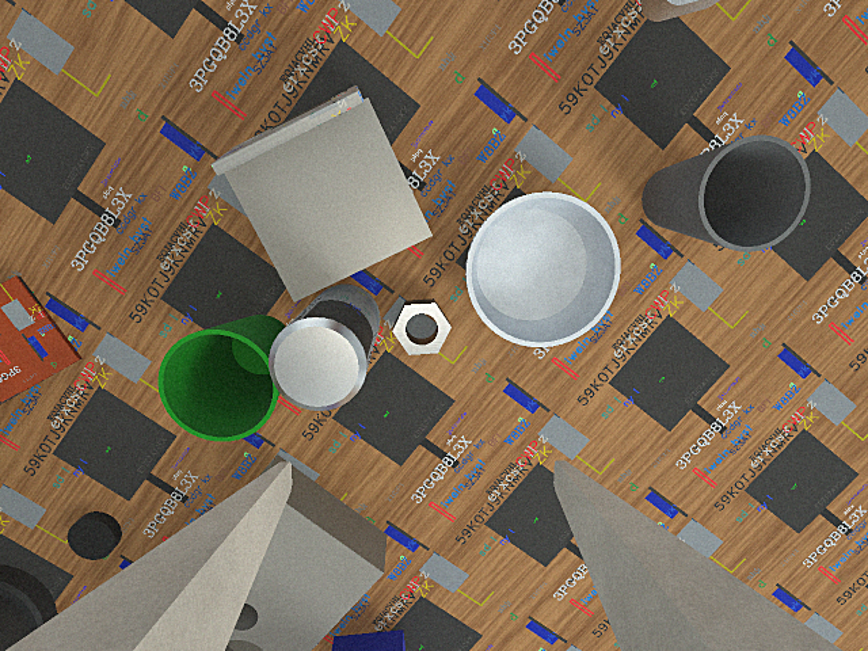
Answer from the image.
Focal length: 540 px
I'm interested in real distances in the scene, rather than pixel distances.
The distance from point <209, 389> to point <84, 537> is 8 inches.
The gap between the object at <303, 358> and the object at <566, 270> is 3 inches.
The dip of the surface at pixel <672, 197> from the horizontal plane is 84 degrees.
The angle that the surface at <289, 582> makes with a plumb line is 90 degrees.
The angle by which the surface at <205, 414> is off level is 84 degrees.
